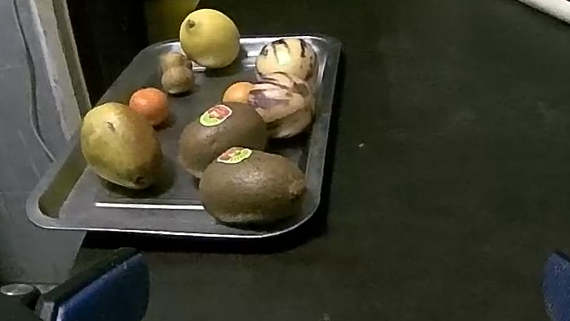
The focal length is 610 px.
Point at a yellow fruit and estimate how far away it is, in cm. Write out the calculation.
Location: (209, 39)
Opposite edges: (180, 38), (239, 38)
Size in pixels = 239 − 180 = 59 px
Physical size ≈ 5.6 cm
Depth = focal length × physical size ÷ size in pixels = 610 × 5.6 ÷ 59 = 57.9 cm
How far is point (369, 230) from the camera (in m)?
0.37
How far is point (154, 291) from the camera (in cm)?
33.1
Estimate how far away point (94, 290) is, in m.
0.10
